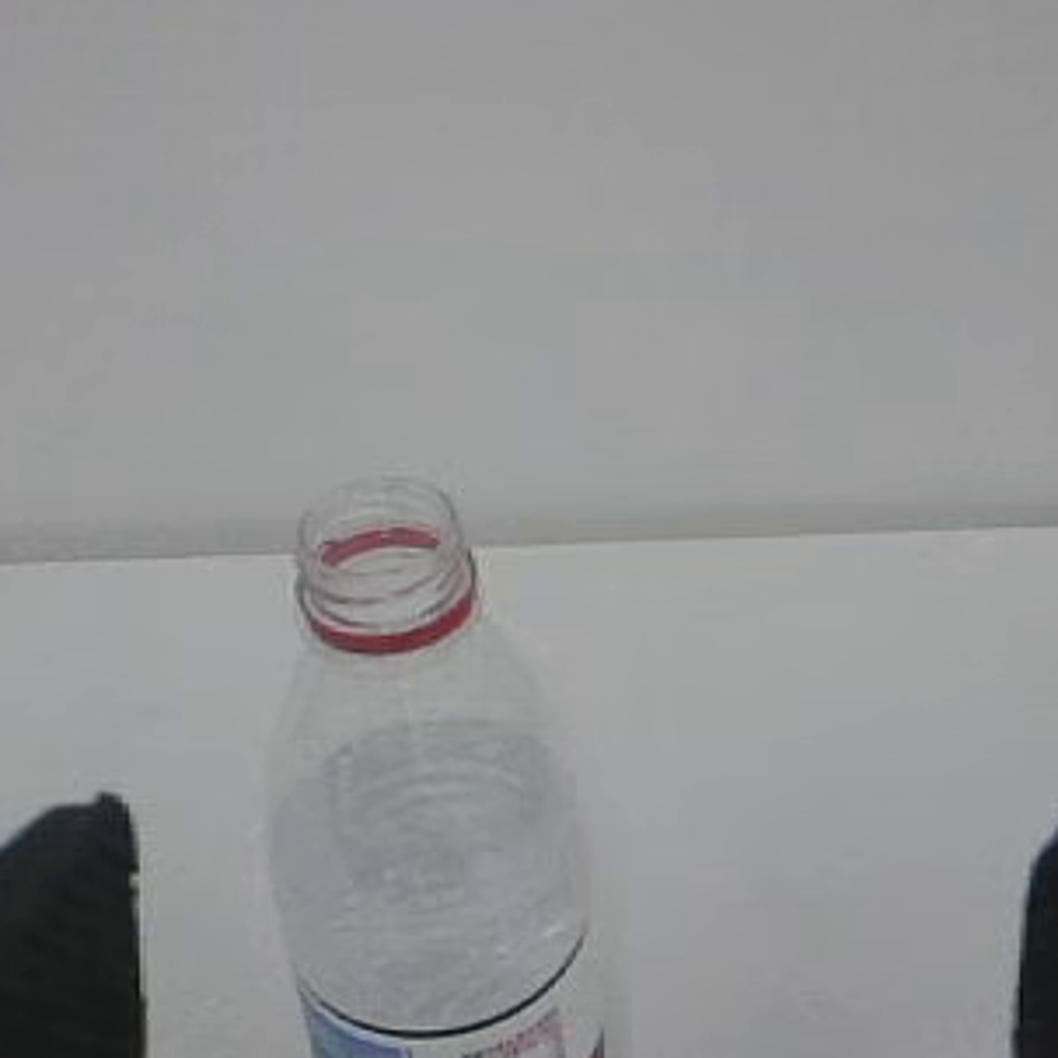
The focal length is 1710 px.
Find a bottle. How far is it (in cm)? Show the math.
Position in the image: (424, 836)
Endpoints: (285, 933), (584, 883)
Size in pixels = sqrt((584 - 285)^2 + (933 - 883)^2) = 303 px
Real size ≈ 5.8 cm
Distance = focal length * real size / size in pixels = 1710 * 5.8 / 303 = 32.7 cm
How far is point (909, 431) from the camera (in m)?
0.623
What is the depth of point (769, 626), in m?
0.587
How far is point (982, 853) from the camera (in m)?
0.507
